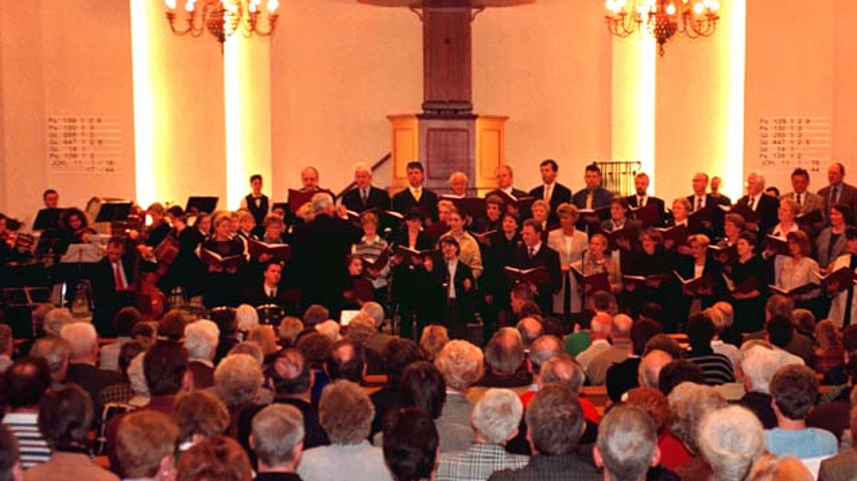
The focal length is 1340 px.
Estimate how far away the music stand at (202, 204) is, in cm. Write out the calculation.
Edges: (186, 204), (217, 204)
Physical size ≈ 35.2 cm
Size in pixels = 217 - 186 = 31 px
Depth = focal length × physical size / size in pixels = 1340 × 35.2 / 31 = 1521.5 cm
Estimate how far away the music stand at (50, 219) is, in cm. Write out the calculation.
Edges: (32, 229), (65, 208)
Physical size ≈ 39.7 cm
Size in pixels = √((65 - 32)² + (229 - 208)²) = 39 px
Depth = focal length × physical size / size in pixels = 1340 × 39.7 / 39 = 1364.1 cm
